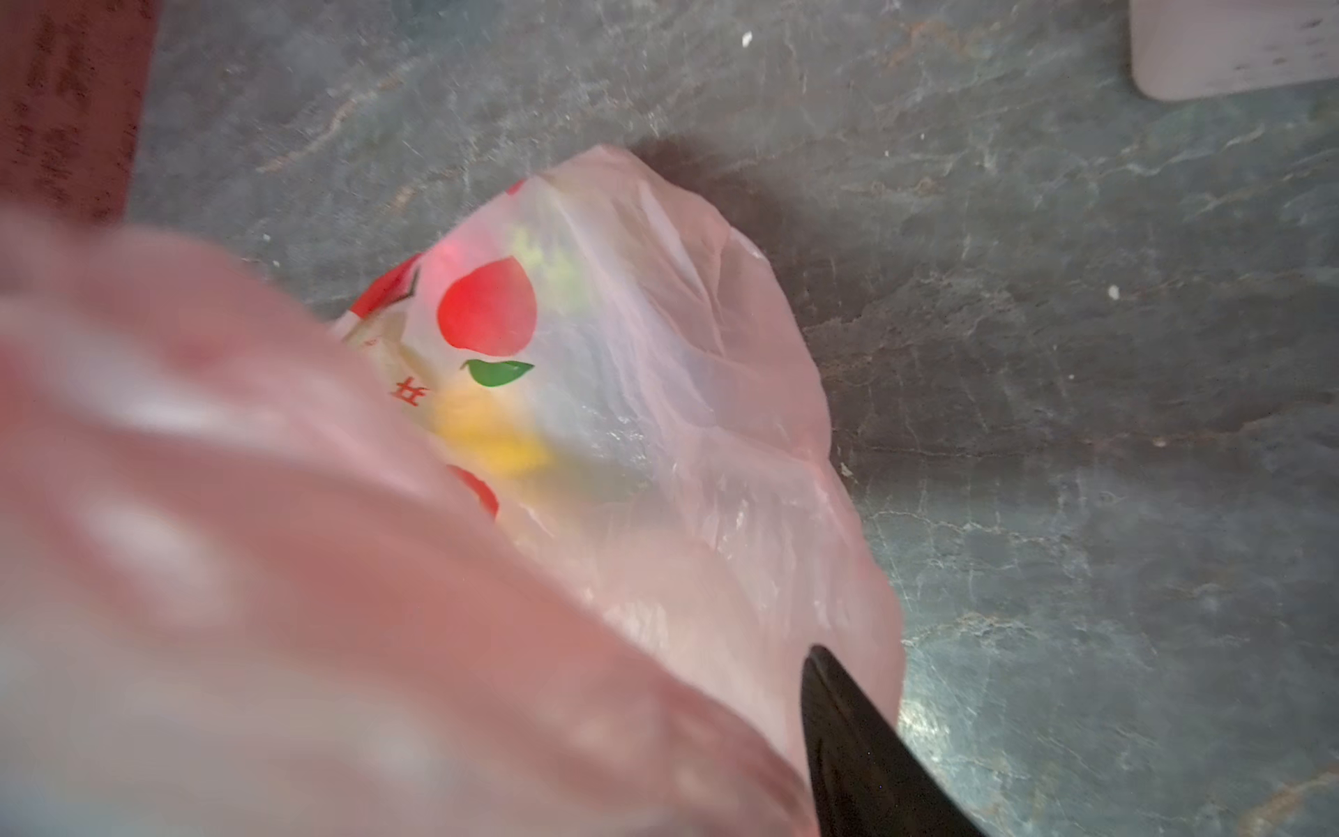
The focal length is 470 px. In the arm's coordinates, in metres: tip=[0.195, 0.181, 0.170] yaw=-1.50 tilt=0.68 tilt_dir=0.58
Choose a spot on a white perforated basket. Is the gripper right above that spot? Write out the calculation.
White perforated basket: at (1206, 47)
Where the gripper would land: (771, 545)
Gap right in the picture ≈ 0.169 m
Gap up in the picture ≈ 0.183 m
Picture right, in the arm's axes = (cos(yaw), sin(yaw)) = (cos(-1.50), sin(-1.50)) = (0.071, -0.997)
Picture up, in the arm's axes = (-sin(yaw), cos(yaw)) = (0.997, 0.071)
Move = gap right * picture right + gap up * picture up = 0.169 * (0.071, -0.997) + 0.183 * (0.997, 0.071) = (0.194, -0.155) m
New position = tip + move = (0.195, 0.181) + (0.194, -0.155) = (0.389, 0.026) m
Length of the move = sqrt(0.194^2 + (-0.155)^2) = 0.248 m
Lined up (within 0.02 m)? 0.248 >= 0.02, so no
